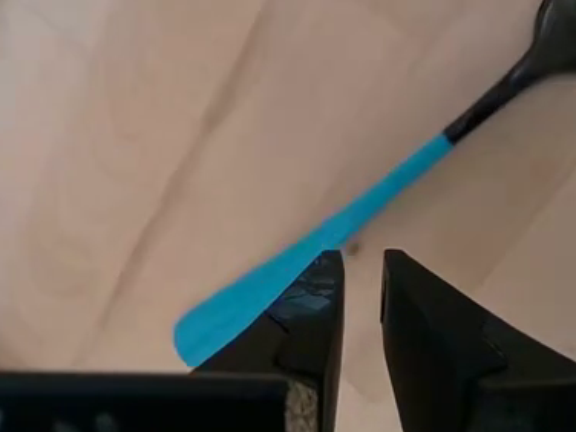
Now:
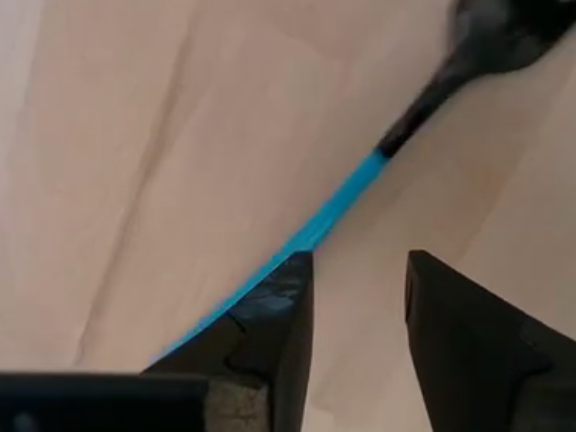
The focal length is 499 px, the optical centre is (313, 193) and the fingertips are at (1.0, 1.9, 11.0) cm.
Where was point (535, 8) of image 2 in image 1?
out of view
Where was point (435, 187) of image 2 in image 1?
[489, 181]
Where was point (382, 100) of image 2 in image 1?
[451, 90]
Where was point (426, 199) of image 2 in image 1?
[479, 192]
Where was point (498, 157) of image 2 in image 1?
[560, 156]
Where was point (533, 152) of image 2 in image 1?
out of view
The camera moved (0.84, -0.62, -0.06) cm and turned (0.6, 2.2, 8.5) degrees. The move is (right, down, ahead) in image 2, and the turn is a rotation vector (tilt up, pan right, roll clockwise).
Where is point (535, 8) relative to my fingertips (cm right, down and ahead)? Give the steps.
Match in image 1: out of view, so can't triangulate
Depth: about 11.8 cm
Right of the camera = (x - centre x) * depth / focal length = (535 - 313) * 11.8 / 499 = 5.2 cm
Down from the camera = (y - centre y) * depth / focal length = (8 - 193) * 11.8 / 499 = -4.4 cm
From the fingertips = (right, down, depth) - fingertips = (5.2, -4.4, 11.8) - (1.0, 1.9, 11.0) = (4.2, -6.3, 0.8) cm
Between the fingers? no
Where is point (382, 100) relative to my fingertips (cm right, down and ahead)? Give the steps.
Match in image 1: (451, 90)
Lens distortion: small
With the camera's turn undone = (451, 90) rotated by (-0.6, -2.2, -8.5) degrees = (414, 79)
Parallax in x = 414 - 382 = 32 px
Pixels from centre = 414 - 313 = 101 px
Depth = (focal length * move right - pixels from centre * move ahead) / parallax = (499 * 0.84 - 101 * (-0.06)) / 32 = (419.16 - (-6.06)) / 32 = 425.22 / 32 = 13.3 cm
Right of the camera = (x - centre x) * depth / focal length = (382 - 313) * 13.3 / 499 = 1.8 cm
Down from the camera = (y - centre y) * depth / focal length = (100 - 193) * 13.3 / 499 = -2.5 cm
From the fingertips = (right, down, depth) - fingertips = (1.8, -2.5, 13.3) - (1.0, 1.9, 11.0) = (0.8, -4.4, 2.3) cm
Between the fingers? no
